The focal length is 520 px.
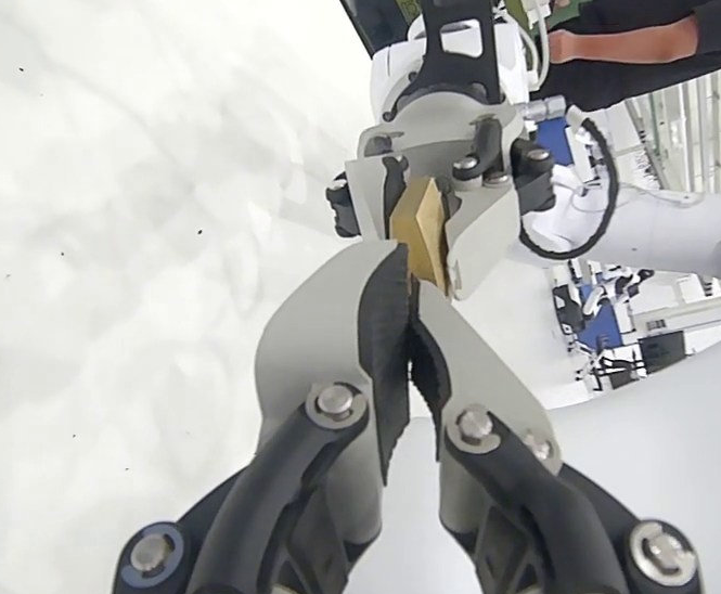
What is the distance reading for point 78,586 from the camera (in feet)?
0.686

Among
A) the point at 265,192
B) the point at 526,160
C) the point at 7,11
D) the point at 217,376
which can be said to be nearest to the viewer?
the point at 526,160

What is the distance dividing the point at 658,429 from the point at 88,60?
0.453 m

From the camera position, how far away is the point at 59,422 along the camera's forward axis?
0.725 feet

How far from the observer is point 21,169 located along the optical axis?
233 millimetres

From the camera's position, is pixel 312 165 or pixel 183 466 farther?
pixel 312 165

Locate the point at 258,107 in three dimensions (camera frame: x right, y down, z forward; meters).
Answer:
(-0.078, -0.146, 0.410)

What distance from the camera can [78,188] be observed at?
0.256m

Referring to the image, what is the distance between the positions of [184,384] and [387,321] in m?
0.202

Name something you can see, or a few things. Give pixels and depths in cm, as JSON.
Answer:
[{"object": "padlock", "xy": [423, 233], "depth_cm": 13.6}]

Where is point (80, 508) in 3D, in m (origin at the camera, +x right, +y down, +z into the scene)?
(-0.112, 0.085, 0.219)

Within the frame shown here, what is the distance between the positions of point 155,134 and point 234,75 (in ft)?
0.365

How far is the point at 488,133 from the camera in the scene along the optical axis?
0.184m

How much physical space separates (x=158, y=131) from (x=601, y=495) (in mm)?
307

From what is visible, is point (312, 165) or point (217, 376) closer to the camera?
point (217, 376)

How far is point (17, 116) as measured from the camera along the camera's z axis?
238 millimetres

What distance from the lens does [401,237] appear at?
0.451ft

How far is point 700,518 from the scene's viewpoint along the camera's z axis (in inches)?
13.19
